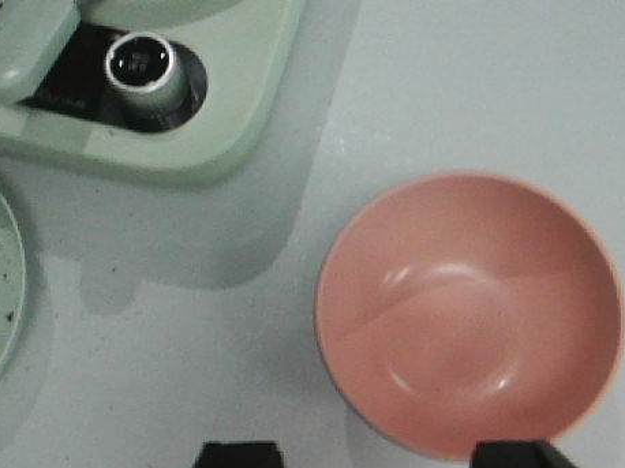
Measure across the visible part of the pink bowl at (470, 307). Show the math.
Physical size ≈ 13.5 cm
Edges: (321, 348), (614, 276)
Apparent size = √((614 − 321)² + (348 − 276)²) = 302 px
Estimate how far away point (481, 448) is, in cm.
10.7
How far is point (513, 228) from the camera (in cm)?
33.7
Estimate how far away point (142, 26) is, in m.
0.33
